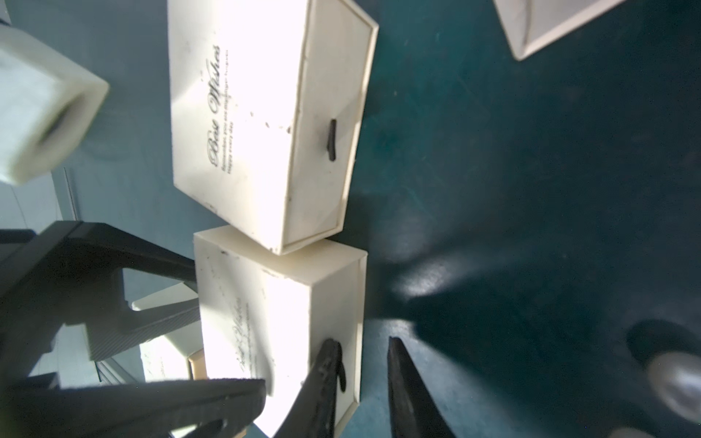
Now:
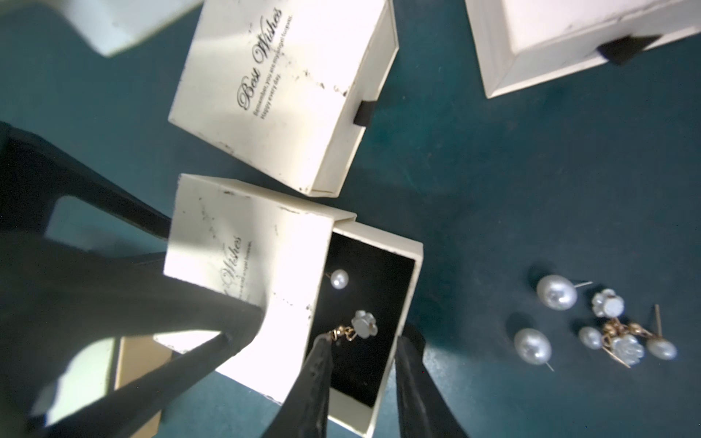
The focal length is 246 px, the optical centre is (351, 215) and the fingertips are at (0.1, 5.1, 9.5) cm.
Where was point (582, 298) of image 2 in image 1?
out of view
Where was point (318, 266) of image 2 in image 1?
[304, 337]
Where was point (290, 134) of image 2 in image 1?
[252, 187]
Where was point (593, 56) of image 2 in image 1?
out of view
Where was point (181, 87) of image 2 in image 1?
[173, 152]
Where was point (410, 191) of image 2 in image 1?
[422, 218]
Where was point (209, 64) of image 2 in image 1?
[183, 124]
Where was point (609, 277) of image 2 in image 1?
out of view
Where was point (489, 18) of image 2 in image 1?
out of view
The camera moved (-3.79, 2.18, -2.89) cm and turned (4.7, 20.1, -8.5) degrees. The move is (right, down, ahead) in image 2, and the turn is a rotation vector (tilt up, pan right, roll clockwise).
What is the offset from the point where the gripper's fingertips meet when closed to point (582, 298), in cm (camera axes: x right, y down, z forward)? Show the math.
Match in image 1: out of view, so can't triangulate
Depth by eye ~ 10.9 cm
Right of the camera ~ 10.2 cm
Down from the camera ~ 3.4 cm
From the fingertips = (right, down, depth) - fingertips = (10.2, 3.4, 10.9) - (0.1, 5.1, 9.5) = (10.1, -1.7, 1.4) cm
If I closed now, would that point be between the fingertips? no
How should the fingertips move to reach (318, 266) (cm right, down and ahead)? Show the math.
Match in image 1: (304, 337)
Lens distortion: small
Corrected for the turn = (304, 337) rotated by (-4.7, -20.1, 8.5) degrees = (174, 369)
Disparity in x = 174 - 318 = -144 px
Pixels from centre = 174 - 351 = -177 px
Depth = (focal length * move right - pixels from centre * move ahead) / disparity = (246 * (-3.79) - (-177) * (-2.89)) / (-144) = (-932.34 - 511.53) / (-144) = -1443.87 / (-144) = 10.0 cm
Right of the camera ~ -1.3 cm
Down from the camera ~ 1.9 cm
From the fingertips = (right, down, depth) - fingertips = (-1.3, 1.9, 10.0) - (0.1, 5.1, 9.5) = (-1.4, -3.2, 0.5) cm
If I closed now, would that point be between the fingertips? no
